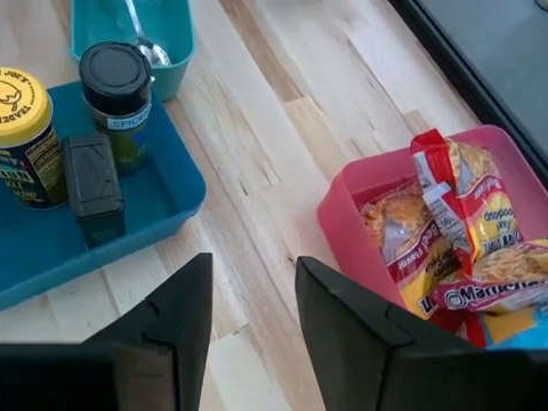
1. quick one: wrist camera frame, up or down for the fingers to point at the yellow lid @ [0, 131]
Move the hand up.
2. How much more forward travel do the fingers need to be level with the small black box @ [94, 188]?
Roughly 11.7 centimeters.
3. What distance is the black lid @ [115, 96] from the robot's fingertips?
It's 16.5 centimeters.
